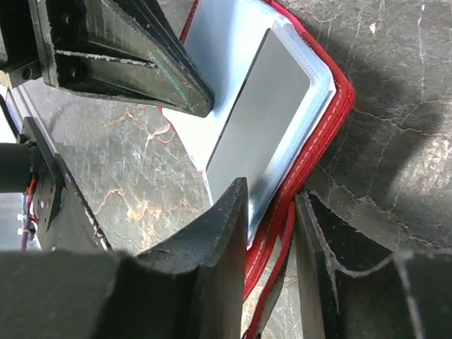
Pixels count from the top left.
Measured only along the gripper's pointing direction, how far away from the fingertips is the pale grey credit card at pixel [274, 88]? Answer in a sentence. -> Moving straight along its axis, the tool tip reaches the level of the pale grey credit card at pixel [274, 88] after 0.035 m.
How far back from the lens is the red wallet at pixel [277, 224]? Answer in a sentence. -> The red wallet at pixel [277, 224] is at a depth of 0.145 m.
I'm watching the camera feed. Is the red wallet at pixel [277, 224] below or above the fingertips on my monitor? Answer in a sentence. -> The red wallet at pixel [277, 224] appears below the fingertips in the picture.
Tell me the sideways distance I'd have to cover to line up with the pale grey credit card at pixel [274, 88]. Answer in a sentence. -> Seen from the wrist camera, the pale grey credit card at pixel [274, 88] is offset from the fingertips by 0.002 m right.
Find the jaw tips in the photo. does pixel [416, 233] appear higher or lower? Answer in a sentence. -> Pixel [416, 233] is lower in the photo.
